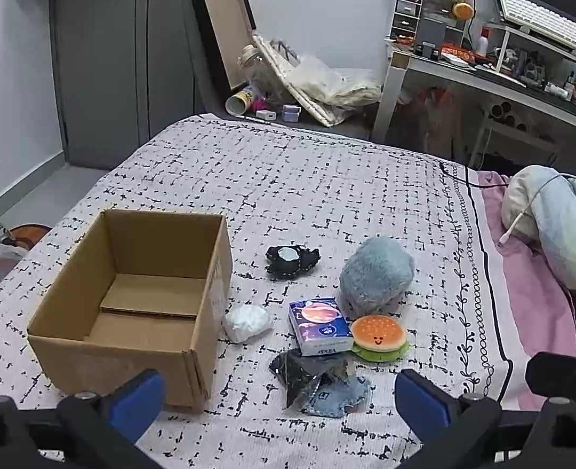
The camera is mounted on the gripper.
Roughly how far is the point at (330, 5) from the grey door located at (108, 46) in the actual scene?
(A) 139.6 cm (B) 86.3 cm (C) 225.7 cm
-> (B)
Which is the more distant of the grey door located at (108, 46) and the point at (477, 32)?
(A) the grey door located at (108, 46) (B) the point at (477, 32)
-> (A)
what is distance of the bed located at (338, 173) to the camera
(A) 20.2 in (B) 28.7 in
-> (B)
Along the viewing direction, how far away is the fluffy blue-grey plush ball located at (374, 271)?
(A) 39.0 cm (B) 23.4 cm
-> (A)
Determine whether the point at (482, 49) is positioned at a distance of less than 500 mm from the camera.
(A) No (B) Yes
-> (A)
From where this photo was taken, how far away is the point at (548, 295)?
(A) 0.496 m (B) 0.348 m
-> (A)
